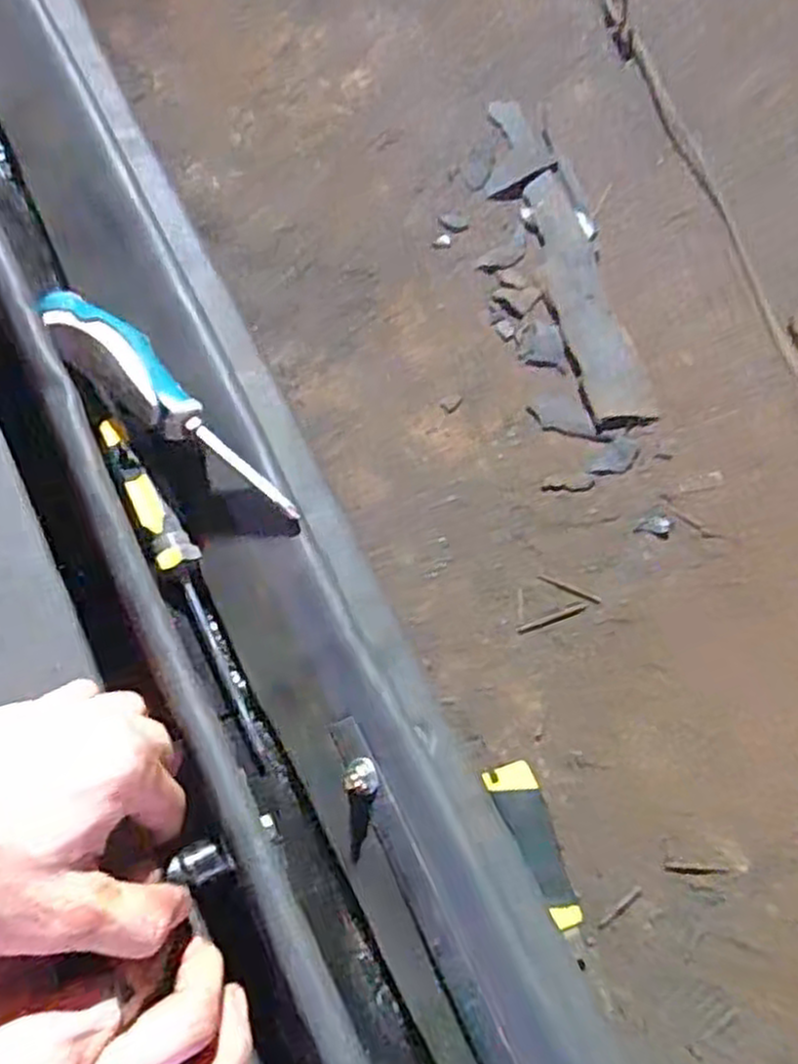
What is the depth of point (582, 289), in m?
0.739
